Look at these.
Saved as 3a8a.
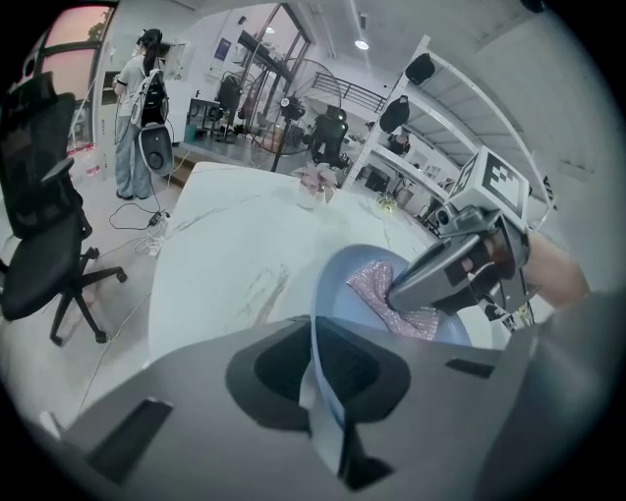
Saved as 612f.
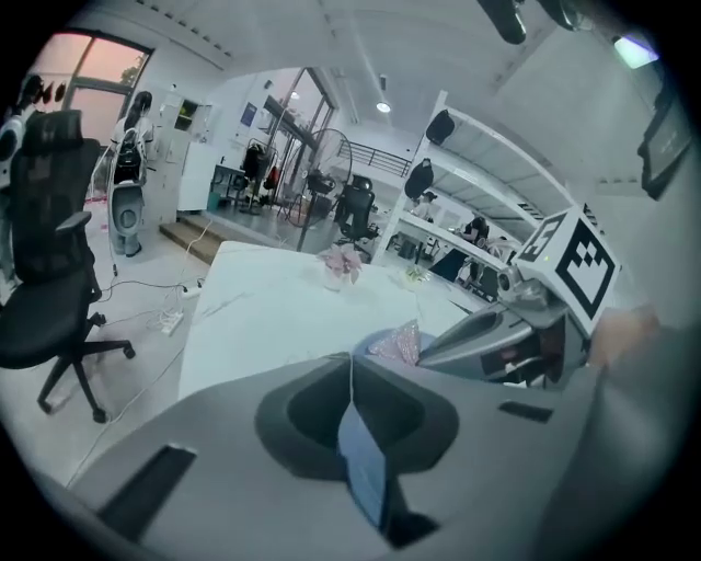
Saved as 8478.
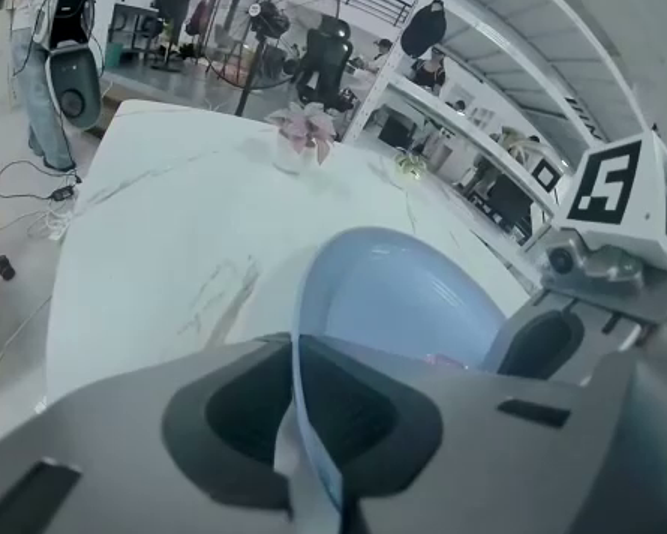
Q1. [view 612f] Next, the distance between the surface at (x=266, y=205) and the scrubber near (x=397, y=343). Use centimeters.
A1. Approximately 452.5cm

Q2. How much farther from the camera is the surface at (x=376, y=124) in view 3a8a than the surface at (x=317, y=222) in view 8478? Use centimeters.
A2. 48.7cm

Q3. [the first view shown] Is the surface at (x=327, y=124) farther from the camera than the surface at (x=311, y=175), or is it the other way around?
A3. The surface at (x=327, y=124)

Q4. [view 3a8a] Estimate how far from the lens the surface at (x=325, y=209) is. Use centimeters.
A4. Approximately 32.5cm

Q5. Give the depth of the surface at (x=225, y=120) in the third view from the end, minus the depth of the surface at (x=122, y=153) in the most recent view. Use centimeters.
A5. 216.4cm

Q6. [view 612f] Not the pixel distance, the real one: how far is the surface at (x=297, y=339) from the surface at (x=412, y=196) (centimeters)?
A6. Approximately 106.0cm

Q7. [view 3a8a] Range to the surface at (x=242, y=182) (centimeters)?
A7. Approximately 26.5cm

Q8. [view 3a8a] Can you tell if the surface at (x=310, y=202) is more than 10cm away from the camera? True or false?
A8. True

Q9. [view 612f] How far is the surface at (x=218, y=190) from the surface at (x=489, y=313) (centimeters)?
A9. Approximately 360.3cm

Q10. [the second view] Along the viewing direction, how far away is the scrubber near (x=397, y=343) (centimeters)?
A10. Approximately 16.1cm

